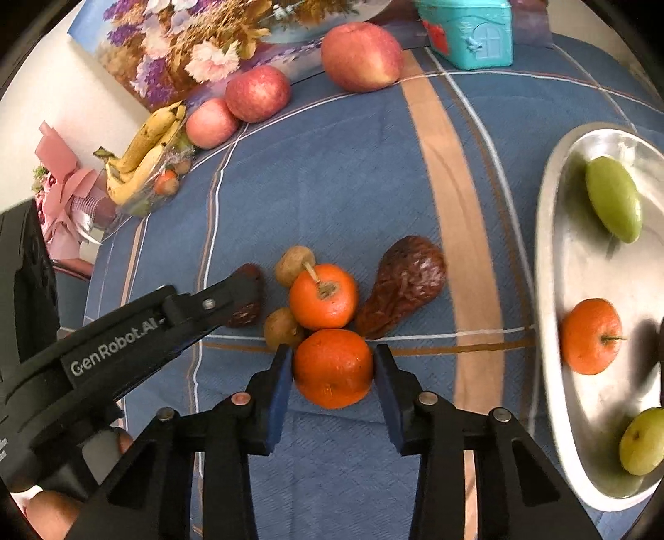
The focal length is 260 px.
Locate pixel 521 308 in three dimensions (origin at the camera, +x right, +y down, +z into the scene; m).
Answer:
(0.094, 0.011, 0.099)

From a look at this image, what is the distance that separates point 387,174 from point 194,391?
220 mm

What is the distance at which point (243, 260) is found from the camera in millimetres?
184

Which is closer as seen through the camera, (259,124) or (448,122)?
(448,122)

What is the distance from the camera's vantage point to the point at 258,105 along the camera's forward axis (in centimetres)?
21.0

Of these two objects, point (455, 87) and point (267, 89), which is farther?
point (267, 89)

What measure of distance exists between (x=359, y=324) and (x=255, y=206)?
13.4cm

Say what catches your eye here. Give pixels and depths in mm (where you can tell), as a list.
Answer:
- stemmed orange [324, 296]: 119 mm
- pear-shaped wrinkled fruit [403, 287]: 105 mm
- metal tray [552, 233]

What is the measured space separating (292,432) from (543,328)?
141 millimetres

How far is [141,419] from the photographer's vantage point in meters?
0.210

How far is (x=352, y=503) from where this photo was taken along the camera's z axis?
0.348ft

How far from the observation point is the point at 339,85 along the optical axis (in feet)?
0.602

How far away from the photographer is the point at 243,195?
0.205m

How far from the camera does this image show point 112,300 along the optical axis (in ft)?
1.055

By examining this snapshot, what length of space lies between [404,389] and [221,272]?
0.167 m

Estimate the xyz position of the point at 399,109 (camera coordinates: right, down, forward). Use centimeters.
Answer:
(5.2, -13.4, 15.5)

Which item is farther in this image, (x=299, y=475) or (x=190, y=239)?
(x=190, y=239)

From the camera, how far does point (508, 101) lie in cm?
11.7
